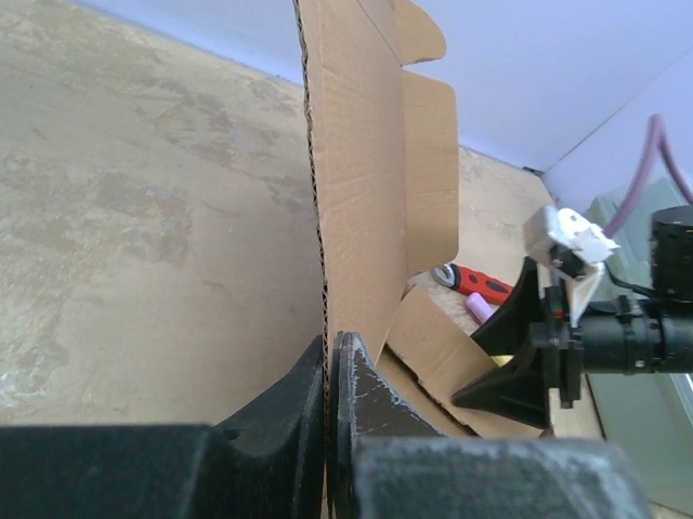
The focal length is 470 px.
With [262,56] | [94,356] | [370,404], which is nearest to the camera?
[370,404]

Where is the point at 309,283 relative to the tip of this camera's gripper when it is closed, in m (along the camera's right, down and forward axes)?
(-0.032, -0.003, 0.280)

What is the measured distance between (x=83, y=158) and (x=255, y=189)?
14.6cm

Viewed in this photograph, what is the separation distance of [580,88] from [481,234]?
370mm

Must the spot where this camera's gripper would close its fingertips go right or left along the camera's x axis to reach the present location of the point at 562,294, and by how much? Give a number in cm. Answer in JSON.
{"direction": "right", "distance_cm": 15.8}

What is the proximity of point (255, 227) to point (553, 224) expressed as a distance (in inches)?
10.05

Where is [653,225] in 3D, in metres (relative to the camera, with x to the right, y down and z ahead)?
(0.218, -0.024, 0.319)

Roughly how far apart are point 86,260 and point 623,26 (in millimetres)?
809

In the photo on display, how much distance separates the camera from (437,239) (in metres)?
0.401

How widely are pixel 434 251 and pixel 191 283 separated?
0.670ft

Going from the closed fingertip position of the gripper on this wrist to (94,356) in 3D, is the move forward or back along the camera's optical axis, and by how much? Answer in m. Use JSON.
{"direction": "forward", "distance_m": 0.149}

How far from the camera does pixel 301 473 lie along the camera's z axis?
0.071 m

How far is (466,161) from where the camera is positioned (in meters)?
0.768

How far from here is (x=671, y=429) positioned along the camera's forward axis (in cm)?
46.9

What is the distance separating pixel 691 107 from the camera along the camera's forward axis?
767mm

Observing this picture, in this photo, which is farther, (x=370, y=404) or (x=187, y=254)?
(x=187, y=254)

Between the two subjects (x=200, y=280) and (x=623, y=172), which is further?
(x=623, y=172)

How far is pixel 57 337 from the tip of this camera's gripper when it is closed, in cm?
22.8

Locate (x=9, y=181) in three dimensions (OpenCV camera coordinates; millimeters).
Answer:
(-235, -55, 331)

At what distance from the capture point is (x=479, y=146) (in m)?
0.866

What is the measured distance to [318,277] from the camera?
43.9 centimetres

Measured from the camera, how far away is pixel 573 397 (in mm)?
353

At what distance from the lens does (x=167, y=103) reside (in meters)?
0.461

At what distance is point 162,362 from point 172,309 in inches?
1.65

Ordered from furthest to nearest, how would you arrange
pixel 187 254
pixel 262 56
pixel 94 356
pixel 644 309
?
pixel 262 56
pixel 187 254
pixel 644 309
pixel 94 356

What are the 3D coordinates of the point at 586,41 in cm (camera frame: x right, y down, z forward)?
(37.8, -34.4, 71.5)

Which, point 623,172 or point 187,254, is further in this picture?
point 623,172
